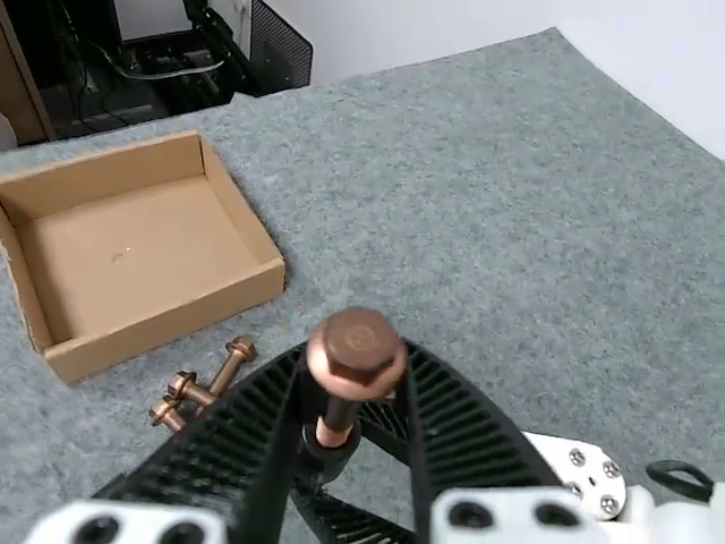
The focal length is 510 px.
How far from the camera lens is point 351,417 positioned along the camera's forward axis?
12.5 centimetres

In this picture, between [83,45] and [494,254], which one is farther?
[83,45]

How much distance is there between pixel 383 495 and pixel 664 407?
21.0cm

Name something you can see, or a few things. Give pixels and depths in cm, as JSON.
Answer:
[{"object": "sleeve", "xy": [329, 439], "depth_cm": 13.4}]

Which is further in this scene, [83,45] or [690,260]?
[83,45]

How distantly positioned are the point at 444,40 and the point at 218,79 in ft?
2.97

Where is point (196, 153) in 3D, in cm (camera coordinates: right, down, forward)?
(-13.3, -9.9, 45.3)

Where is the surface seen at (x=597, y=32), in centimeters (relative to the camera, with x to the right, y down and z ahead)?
(30.6, -28.7, 63.3)

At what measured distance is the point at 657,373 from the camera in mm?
380

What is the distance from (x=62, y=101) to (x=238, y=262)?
4.533 feet

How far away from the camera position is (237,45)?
1474 millimetres

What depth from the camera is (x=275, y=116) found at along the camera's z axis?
0.54m

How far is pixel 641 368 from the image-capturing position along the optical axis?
1.250 ft

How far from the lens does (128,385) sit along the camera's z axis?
0.35 metres

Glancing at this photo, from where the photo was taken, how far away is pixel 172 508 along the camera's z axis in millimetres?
77

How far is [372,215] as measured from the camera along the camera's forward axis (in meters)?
0.46

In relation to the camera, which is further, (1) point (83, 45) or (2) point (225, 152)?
(1) point (83, 45)

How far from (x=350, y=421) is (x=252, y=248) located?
1.009ft
